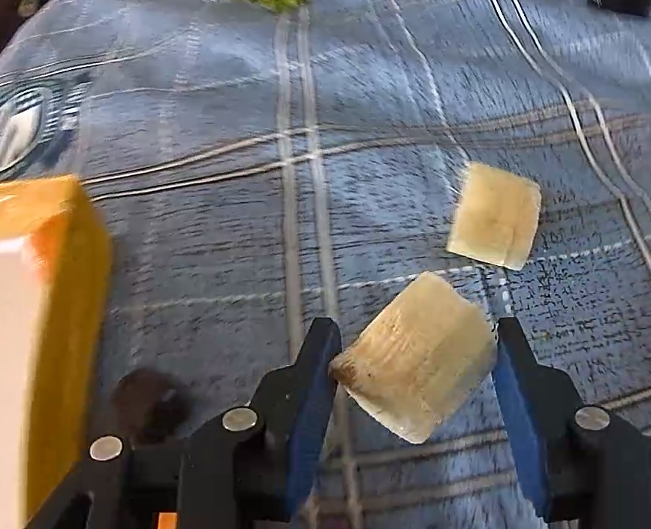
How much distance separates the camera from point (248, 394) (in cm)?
16.6

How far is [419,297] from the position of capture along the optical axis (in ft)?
0.38

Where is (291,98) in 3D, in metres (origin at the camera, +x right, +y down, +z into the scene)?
(-0.021, -0.093, 0.250)

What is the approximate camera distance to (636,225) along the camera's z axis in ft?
0.58

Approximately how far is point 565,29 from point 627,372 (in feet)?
0.78

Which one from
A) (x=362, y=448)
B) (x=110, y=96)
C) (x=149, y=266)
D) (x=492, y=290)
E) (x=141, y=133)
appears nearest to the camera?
(x=362, y=448)

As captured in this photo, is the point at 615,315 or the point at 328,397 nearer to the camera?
the point at 328,397

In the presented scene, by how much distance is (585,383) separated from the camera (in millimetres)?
146

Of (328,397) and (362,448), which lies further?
(362,448)

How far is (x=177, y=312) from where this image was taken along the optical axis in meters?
0.19

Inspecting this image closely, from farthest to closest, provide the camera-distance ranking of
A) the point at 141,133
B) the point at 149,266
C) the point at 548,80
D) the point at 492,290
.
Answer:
the point at 141,133 > the point at 548,80 > the point at 149,266 > the point at 492,290

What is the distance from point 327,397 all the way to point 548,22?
29.4 centimetres

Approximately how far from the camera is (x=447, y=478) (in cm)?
13.9

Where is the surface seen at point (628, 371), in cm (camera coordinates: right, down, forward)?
(11.1, 4.4, 14.5)

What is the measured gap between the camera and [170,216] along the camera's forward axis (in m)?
0.22

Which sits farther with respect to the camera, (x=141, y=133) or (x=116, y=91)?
(x=116, y=91)

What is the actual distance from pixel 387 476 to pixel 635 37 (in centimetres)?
31.0

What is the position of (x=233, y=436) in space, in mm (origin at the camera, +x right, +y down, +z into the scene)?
(-18, 31, 79)

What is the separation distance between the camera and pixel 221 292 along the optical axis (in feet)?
0.63

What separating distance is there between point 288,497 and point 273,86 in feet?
0.78

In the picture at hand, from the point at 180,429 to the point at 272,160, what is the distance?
134mm

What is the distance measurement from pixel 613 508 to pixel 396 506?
0.322ft

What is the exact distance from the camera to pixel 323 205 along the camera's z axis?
20.8cm
